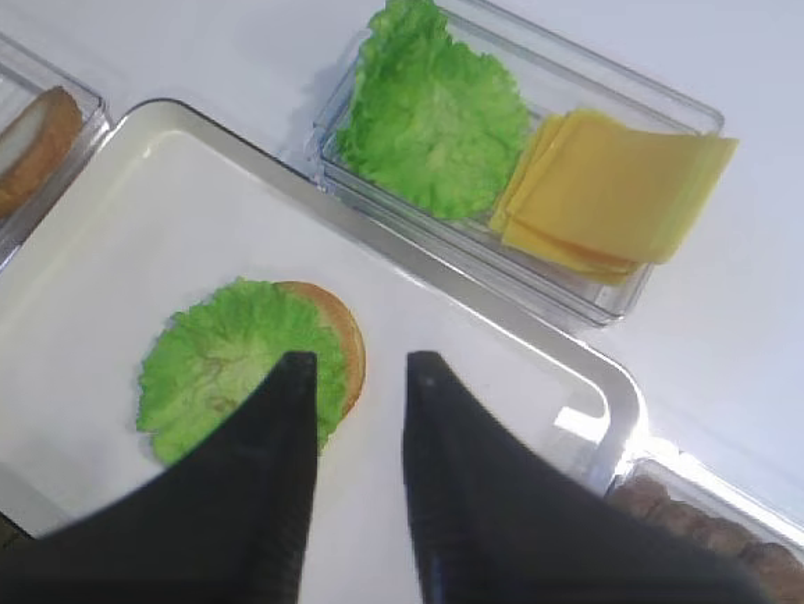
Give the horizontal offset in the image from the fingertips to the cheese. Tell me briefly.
It comes to 14.4 cm to the right.

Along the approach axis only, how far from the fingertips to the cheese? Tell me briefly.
About 26.2 cm, forward only.

